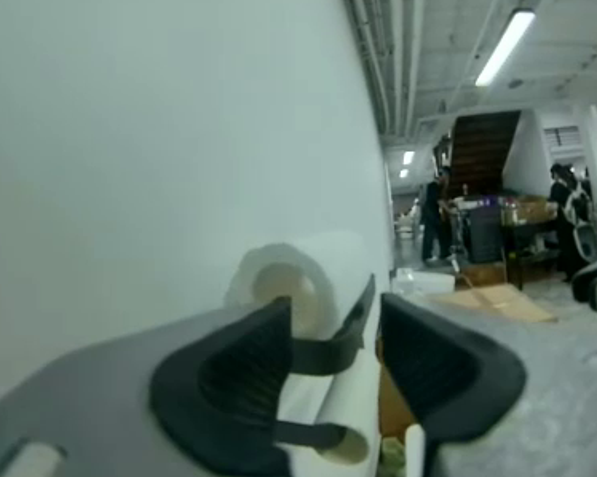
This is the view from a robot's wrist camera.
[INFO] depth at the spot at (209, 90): 0.16 m
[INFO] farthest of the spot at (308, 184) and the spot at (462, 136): the spot at (462, 136)
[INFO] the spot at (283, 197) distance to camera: 0.28 m
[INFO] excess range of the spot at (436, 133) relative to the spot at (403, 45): 1.93 m
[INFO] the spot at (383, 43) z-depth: 1.40 m
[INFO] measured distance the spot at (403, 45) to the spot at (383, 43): 0.17 m
